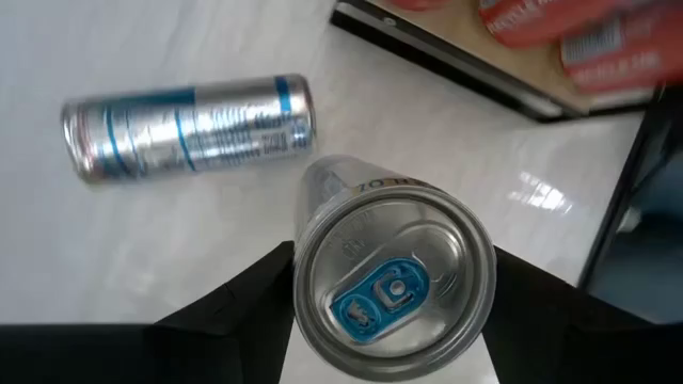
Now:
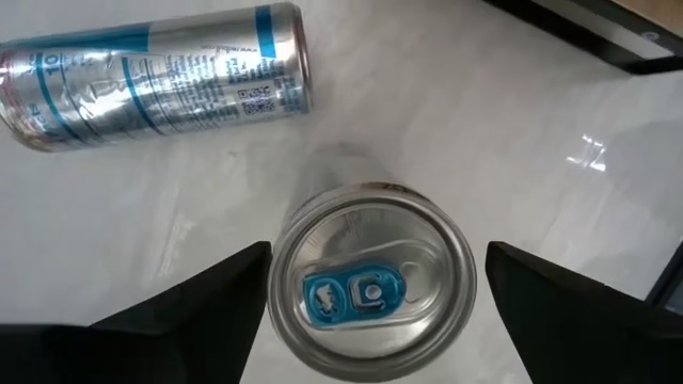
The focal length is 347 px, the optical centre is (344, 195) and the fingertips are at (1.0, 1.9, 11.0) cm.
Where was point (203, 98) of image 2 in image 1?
[234, 140]
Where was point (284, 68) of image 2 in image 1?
[297, 118]
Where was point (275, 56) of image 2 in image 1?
[291, 109]
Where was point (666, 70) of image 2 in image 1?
[561, 121]
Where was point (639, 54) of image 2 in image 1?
[541, 111]
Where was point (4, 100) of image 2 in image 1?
[76, 143]
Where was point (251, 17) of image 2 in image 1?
[272, 82]
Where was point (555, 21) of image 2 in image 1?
[485, 88]
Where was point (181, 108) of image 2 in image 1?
[217, 148]
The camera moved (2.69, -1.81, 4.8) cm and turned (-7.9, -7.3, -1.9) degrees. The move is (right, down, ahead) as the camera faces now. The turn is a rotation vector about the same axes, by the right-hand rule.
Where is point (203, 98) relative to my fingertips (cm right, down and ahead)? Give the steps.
Same point in image 1: (234, 140)
Lens distortion: small
Corrected for the turn = (234, 140) rotated by (7.9, 7.3, 1.9) degrees = (281, 89)
Parallax in x = 281 - 203 = 78 px
Pixels from centre = 281 - 344 = -63 px
Depth = (focal length × move right - pixels from centre × move ahead) / parallax = (347 × 2.69 - (-63) × 4.8) / 78 = (933.43 - (-302.4)) / 78 = 1235.83 / 78 = 15.8 cm
Right of the camera = (x - centre x) × depth / focal length = (203 - 344) × 15.8 / 347 = -6.4 cm
Down from the camera = (y - centre y) × depth / focal length = (98 - 195) × 15.8 / 347 = -4.4 cm
Offset = (right, down, depth) - fingertips = (-6.4, -4.4, 15.8) - (1.0, 1.9, 11.0) = (-7.4, -6.3, 4.8) cm
Would closing now pinch that exact spot? no
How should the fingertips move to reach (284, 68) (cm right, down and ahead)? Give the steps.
Same point in image 1: (297, 118)
Lens distortion: small
Corrected for the turn = (297, 118) rotated by (7.9, 7.3, 1.9) degrees = (344, 66)
Parallax in x = 344 - 284 = 60 px
Pixels from centre = 344 - 344 = 0 px
Depth = (focal length × move right - pixels from centre × move ahead) / parallax = (347 × 2.69 - 0 × 4.8) / 60 = (933.43 - 0) / 60 = 933.43 / 60 = 15.6 cm
Right of the camera = (x - centre x) × depth / focal length = (284 - 344) × 15.6 / 347 = -2.7 cm
Down from the camera = (y - centre y) × depth / focal length = (68 - 195) × 15.6 / 347 = -5.7 cm
Offset = (right, down, depth) - fingertips = (-2.7, -5.7, 15.6) - (1.0, 1.9, 11.0) = (-3.7, -7.6, 4.6) cm
Would closing now pinch that exact spot? no
